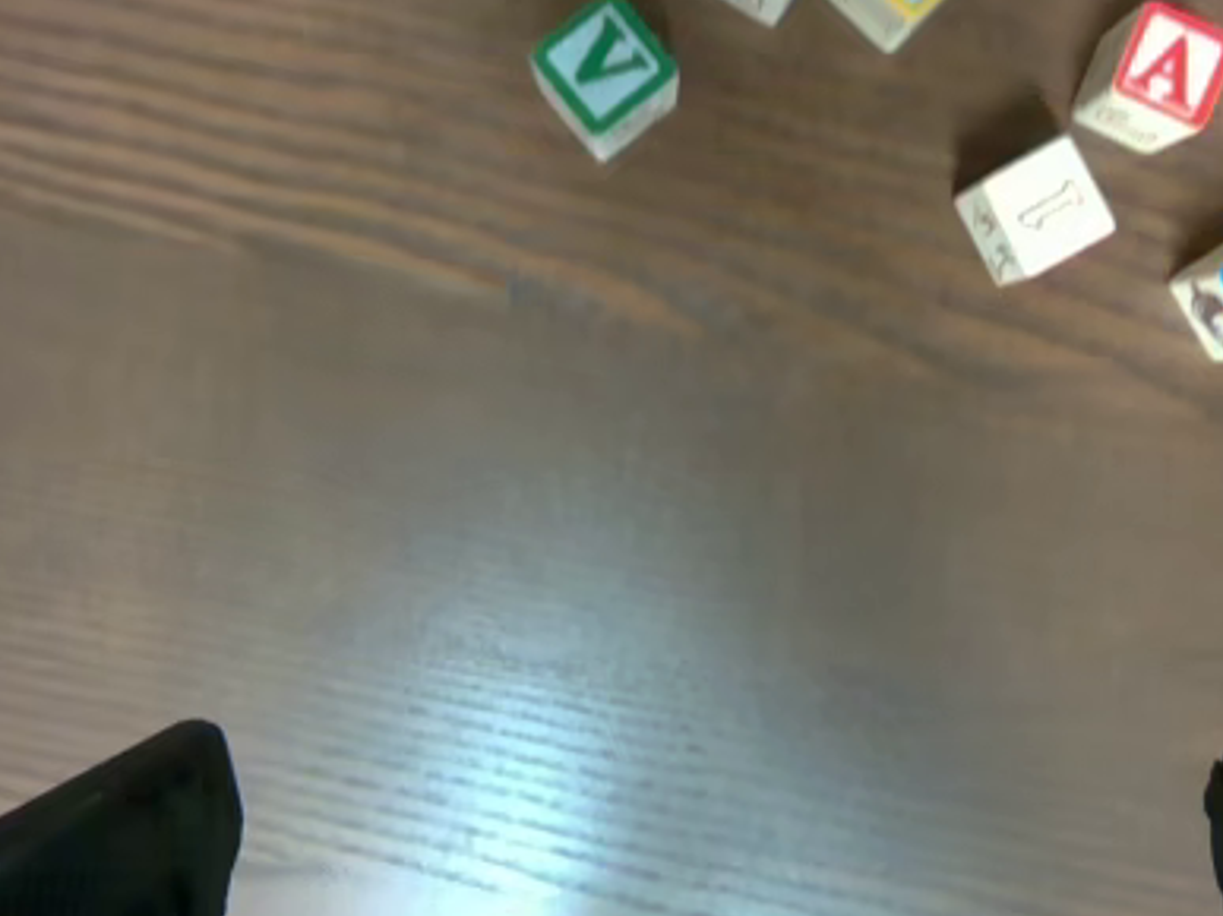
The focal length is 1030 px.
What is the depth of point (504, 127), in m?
0.306
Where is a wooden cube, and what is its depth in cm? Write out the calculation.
Location: (1161, 67)
Opposite edges: (1099, 55), (1215, 105)
Apparent size = √((1215 - 1099)² + (105 - 55)²) = 126 px
Physical size ≈ 3.5 cm
Distance from the camera = focal length × physical size / apparent size = 1030 × 3.5 / 126 = 28.6 cm
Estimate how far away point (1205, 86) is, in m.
0.287
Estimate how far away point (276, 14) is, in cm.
30.0
